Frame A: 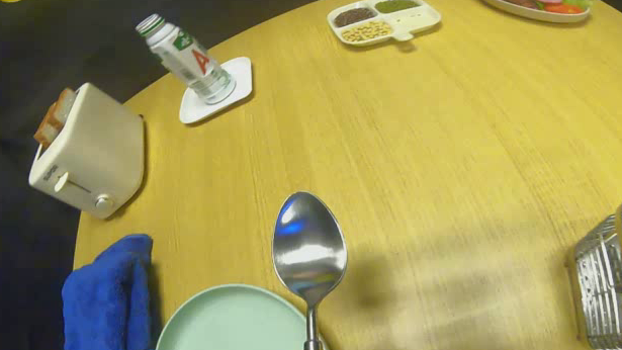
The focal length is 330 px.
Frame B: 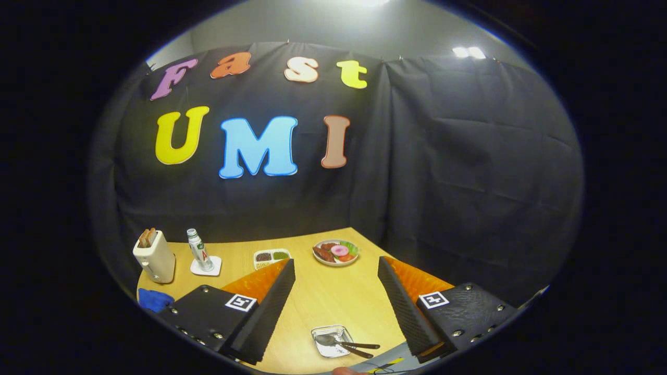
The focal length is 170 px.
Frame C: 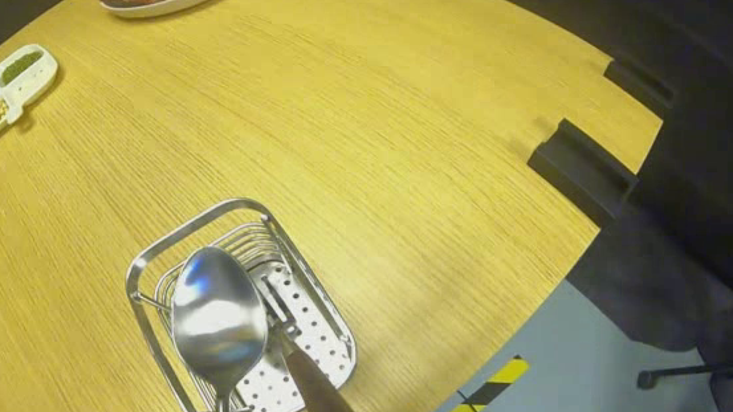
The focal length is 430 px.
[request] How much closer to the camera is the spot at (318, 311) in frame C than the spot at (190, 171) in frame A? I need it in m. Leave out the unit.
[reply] 0.196
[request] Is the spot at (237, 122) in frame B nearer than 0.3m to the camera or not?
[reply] No
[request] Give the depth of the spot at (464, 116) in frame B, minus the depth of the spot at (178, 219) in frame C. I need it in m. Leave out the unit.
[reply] 0.307
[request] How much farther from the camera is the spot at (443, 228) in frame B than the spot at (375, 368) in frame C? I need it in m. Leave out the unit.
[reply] 0.528
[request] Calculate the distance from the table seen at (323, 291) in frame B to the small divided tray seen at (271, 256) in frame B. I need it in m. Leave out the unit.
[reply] 0.302
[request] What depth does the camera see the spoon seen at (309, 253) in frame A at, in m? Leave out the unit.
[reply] 0.148
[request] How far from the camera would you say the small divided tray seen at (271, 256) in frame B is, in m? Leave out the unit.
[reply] 0.654
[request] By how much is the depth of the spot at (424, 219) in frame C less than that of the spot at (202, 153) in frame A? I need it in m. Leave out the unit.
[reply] 0.170
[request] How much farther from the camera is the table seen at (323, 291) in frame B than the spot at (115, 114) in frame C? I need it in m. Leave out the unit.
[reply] 0.116
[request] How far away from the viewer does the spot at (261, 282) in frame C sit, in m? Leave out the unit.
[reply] 0.266
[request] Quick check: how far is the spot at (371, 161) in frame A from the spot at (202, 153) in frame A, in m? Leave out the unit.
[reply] 0.253
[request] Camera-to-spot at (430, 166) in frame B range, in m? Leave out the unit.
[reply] 0.803
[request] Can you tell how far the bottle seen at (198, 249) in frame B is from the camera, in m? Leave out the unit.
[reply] 0.426
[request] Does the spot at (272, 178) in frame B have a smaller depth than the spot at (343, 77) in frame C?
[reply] No
